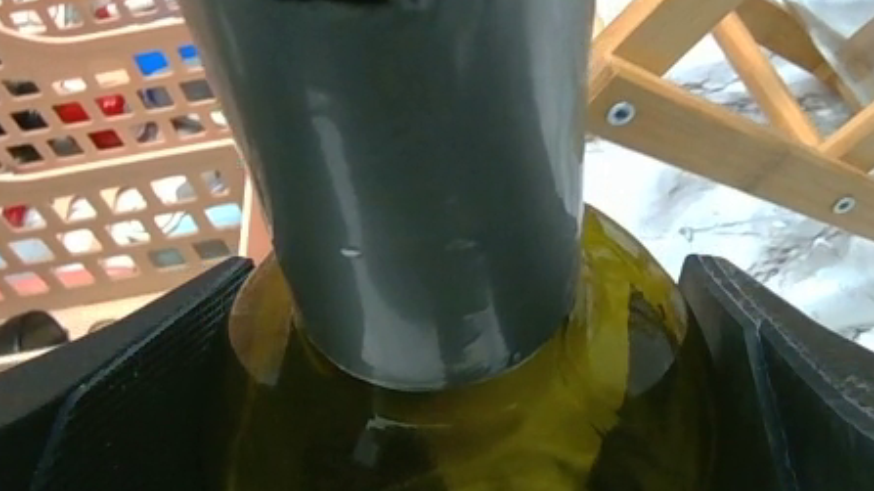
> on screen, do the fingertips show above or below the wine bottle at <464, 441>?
above
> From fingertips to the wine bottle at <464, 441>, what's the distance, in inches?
2.0 inches
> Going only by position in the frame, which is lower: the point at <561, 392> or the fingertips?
the point at <561, 392>
